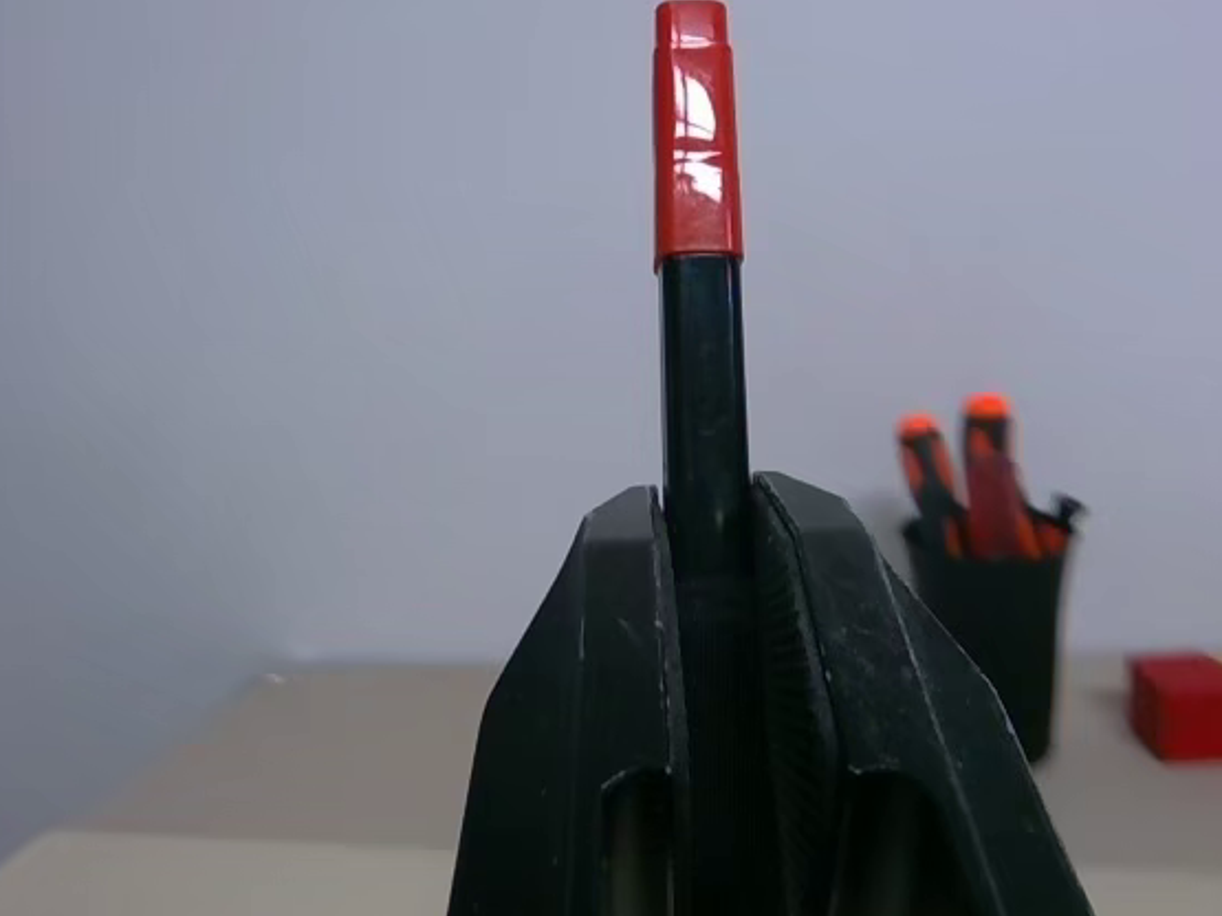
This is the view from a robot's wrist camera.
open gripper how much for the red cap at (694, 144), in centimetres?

Maybe 1 cm.

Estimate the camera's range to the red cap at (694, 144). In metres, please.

0.11 m.

